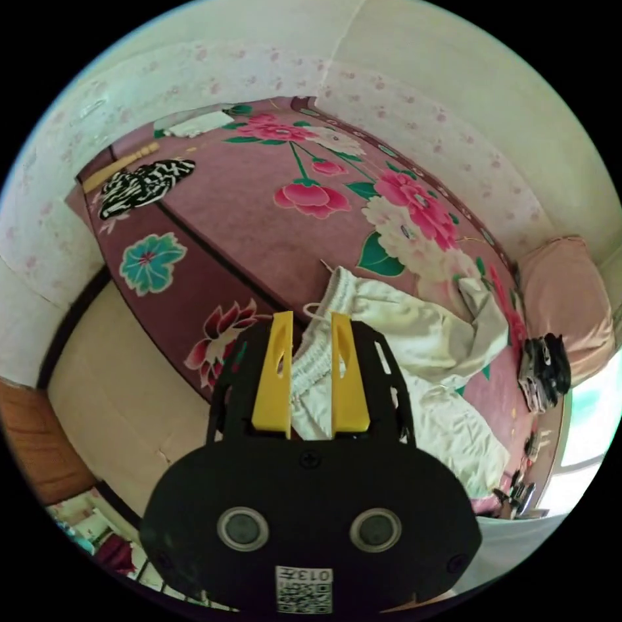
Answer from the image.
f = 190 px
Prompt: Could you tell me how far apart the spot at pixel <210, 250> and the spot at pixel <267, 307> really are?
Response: Somewhere around 7.3 inches.

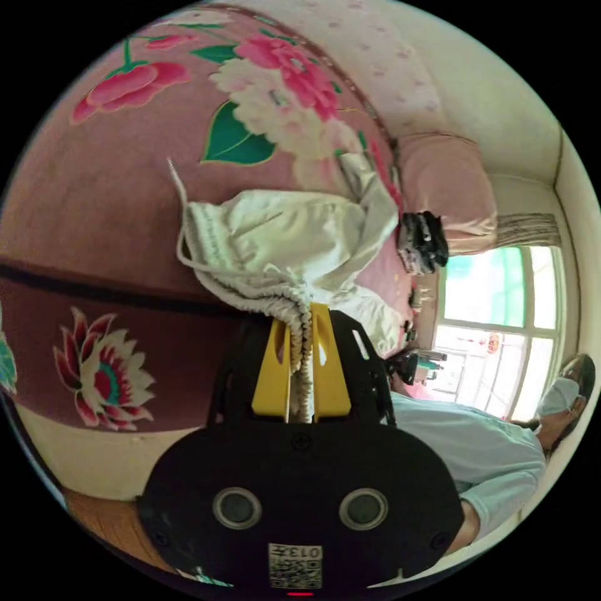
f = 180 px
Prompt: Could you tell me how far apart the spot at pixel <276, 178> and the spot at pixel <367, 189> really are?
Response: Somewhere around 14.2 inches.

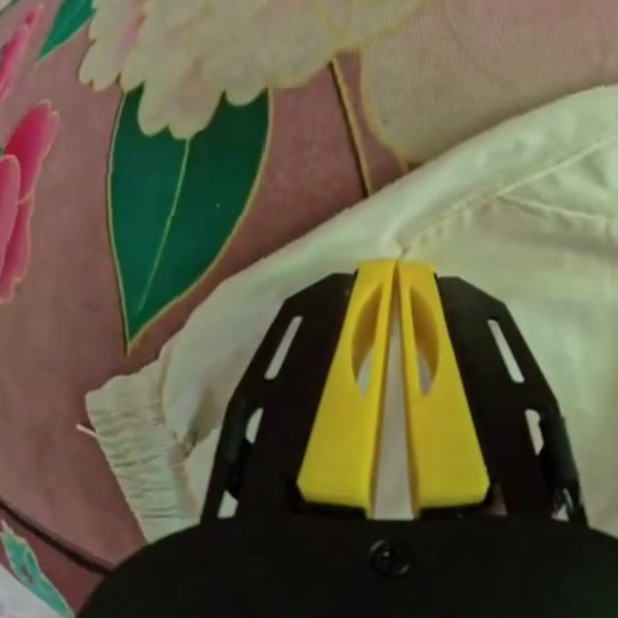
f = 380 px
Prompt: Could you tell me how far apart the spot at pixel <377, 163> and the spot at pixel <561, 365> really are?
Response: Somewhere around 5.3 inches.

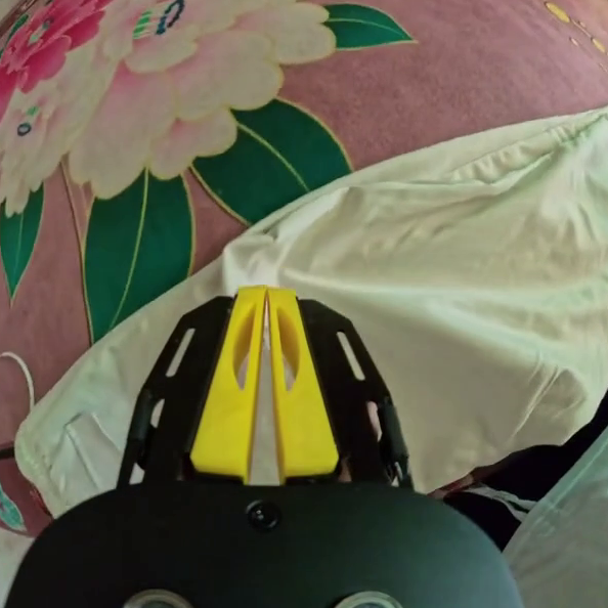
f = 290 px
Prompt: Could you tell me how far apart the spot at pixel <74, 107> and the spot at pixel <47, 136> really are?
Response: Somewhere around 2.6 inches.

